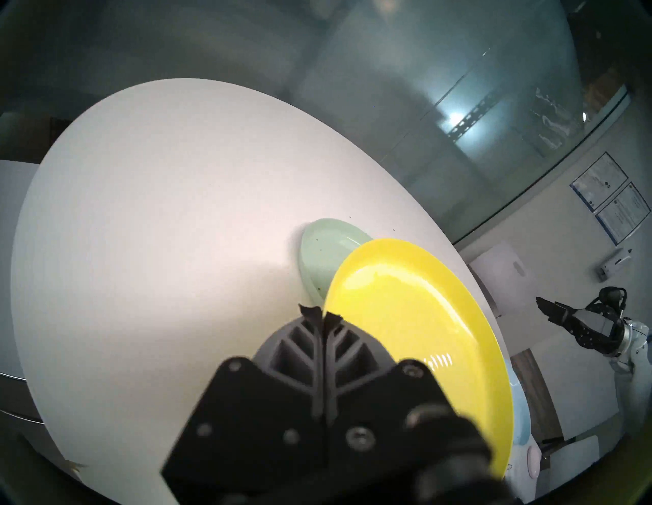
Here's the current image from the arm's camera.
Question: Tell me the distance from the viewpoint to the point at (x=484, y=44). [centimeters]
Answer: About 66.6 cm.

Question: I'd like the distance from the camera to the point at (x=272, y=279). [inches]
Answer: Close to 9.7 in.

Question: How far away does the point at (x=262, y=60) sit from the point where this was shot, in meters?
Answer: The camera is 0.611 m from the point at (x=262, y=60).

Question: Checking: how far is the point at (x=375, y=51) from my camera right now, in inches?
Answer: Estimated at 25.8 in.

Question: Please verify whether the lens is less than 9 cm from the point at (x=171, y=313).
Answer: no

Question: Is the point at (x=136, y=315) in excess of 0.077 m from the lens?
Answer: yes

